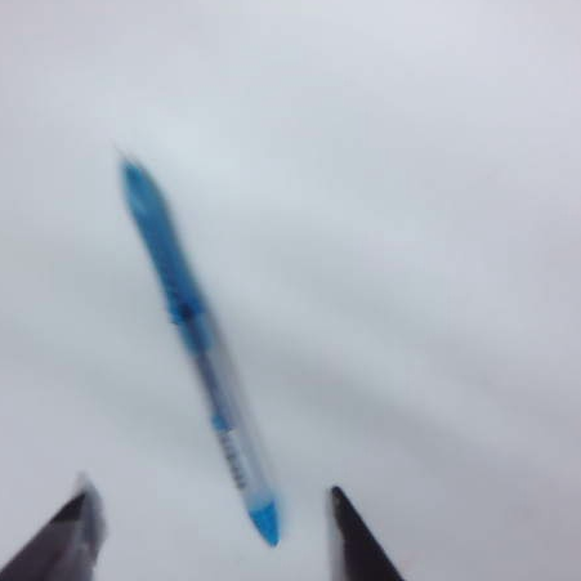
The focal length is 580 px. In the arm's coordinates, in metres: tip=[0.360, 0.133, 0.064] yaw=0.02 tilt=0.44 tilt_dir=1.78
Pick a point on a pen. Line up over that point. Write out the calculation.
Pen: pixel (187, 309)
Where the gripper would land: (271, 346)
Gap right in the picture ≈ -0.027 m
Gap up in the picture ≈ 0.013 m
Picture right, in the arm's axes = (cos(yaw), sin(yaw)) = (cos(0.02), sin(0.02)) = (1.000, 0.020)
Picture up, in the arm's axes = (-sin(yaw), cos(yaw)) = (-0.020, 1.000)
Move = gap right × picture right + gap up × picture up = -0.027 × (1.000, 0.020) + 0.013 × (-0.020, 1.000) = (-0.027, 0.012) m
Goal = tip + move = (0.360, 0.133) + (-0.027, 0.012) = (0.333, 0.145) m
Distance to move = √((-0.027)² + 0.012²) = 0.030 m
Lined up to begin with (within 0.02 m)? 0.030 ≥ 0.02, so no
